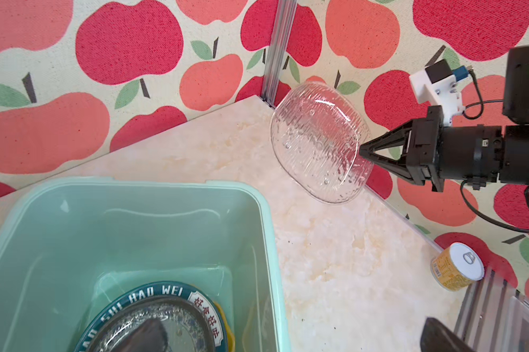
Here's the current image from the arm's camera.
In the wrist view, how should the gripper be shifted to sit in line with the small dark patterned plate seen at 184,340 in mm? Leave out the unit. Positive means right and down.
(-141, +258)
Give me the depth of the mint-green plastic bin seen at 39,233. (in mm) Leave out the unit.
273
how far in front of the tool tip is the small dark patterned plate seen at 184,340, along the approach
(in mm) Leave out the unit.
170
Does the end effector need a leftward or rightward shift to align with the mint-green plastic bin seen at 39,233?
left
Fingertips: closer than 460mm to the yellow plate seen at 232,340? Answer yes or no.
yes
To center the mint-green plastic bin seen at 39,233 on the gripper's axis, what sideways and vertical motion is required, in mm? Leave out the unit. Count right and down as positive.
(-256, +83)
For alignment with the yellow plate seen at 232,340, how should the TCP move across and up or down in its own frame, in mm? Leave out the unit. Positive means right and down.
(-81, +276)
